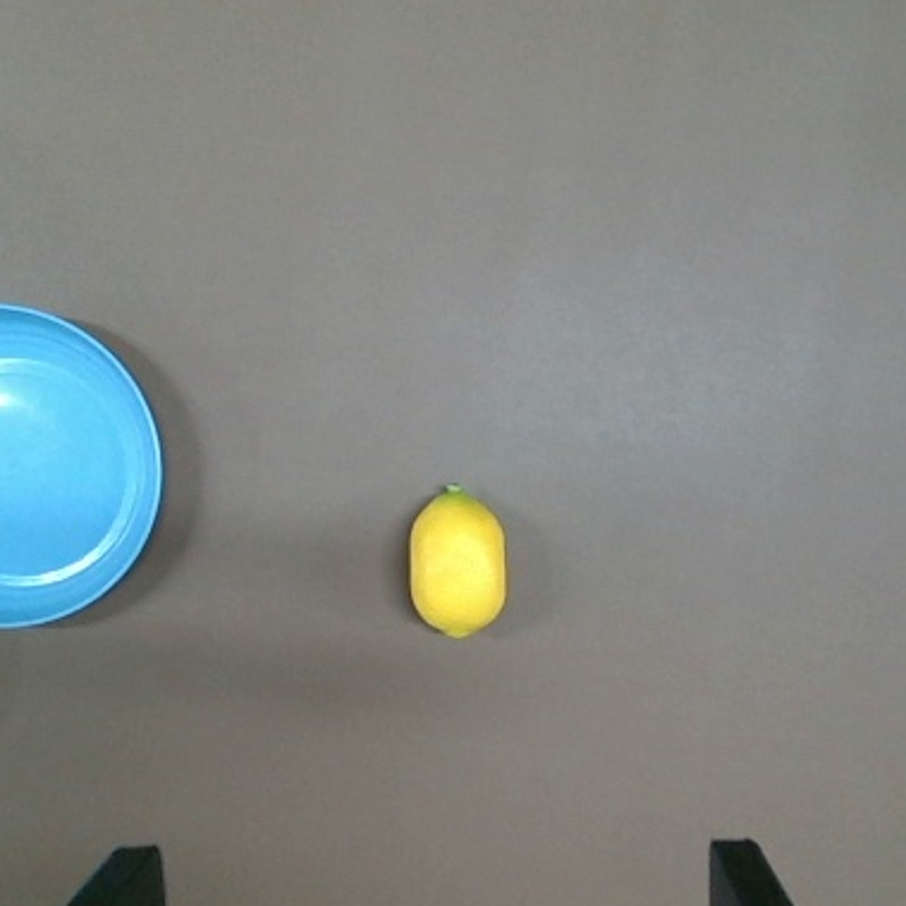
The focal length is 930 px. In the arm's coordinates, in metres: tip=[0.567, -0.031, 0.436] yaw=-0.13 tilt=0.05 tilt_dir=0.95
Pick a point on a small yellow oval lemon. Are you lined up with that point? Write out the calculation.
Small yellow oval lemon: pixel (460, 562)
Where the gripper would land: (460, 574)
Gap right in the image ≈ 0.000 m
Gap up in the image ≈ 0.007 m
Image right, in the arm's axes = (cos(yaw), sin(yaw)) = (cos(-0.13), sin(-0.13)) = (0.992, -0.130)
Image up, in the arm's axes = (-sin(yaw), cos(yaw)) = (0.130, 0.992)
Move = gap right × image right + gap up × image up = 0.000 × (0.992, -0.130) + 0.007 × (0.130, 0.992) = (0.001, 0.007) m
Target = tip + move = (0.567, -0.031) + (0.001, 0.007) = (0.568, -0.024) m
Distance to move = √(0.001² + 0.007²) = 0.007 m
Lined up (within 0.02 m)? 0.007 < 0.02, so yes
